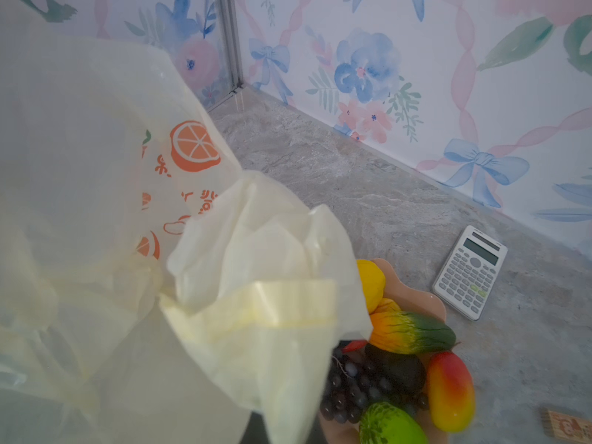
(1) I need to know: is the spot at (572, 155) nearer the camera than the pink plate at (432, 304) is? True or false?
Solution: false
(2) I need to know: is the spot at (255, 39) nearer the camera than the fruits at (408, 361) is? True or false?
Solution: false
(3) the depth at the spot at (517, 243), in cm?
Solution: 52.2
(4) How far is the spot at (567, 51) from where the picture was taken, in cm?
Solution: 38.1
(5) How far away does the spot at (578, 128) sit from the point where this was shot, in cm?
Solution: 42.5
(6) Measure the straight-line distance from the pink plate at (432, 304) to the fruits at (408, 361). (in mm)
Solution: 92
